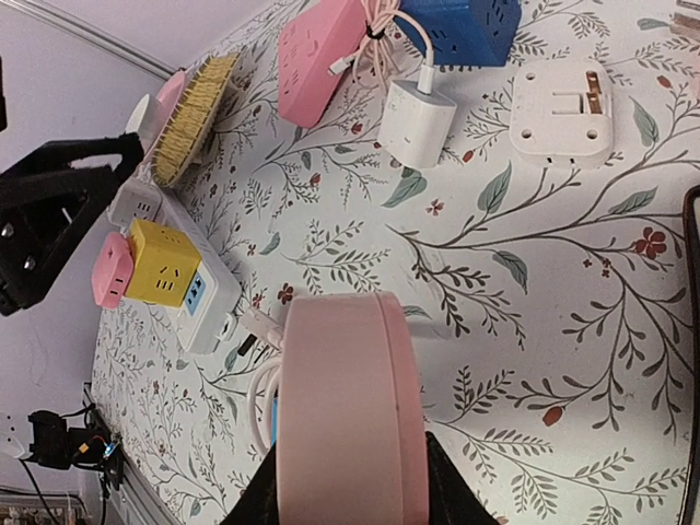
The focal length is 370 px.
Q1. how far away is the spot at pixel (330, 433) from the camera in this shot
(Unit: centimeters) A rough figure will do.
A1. About 6 centimeters.

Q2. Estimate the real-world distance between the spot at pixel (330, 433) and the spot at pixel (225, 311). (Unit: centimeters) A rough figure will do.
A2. About 27 centimeters.

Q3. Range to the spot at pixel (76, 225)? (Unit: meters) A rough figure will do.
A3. About 0.15 meters.

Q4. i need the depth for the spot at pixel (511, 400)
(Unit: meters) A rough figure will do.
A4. About 0.16 meters.

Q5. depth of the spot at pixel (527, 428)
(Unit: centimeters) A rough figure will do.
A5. About 15 centimeters.

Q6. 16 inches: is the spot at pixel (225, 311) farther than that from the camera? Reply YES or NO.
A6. NO.

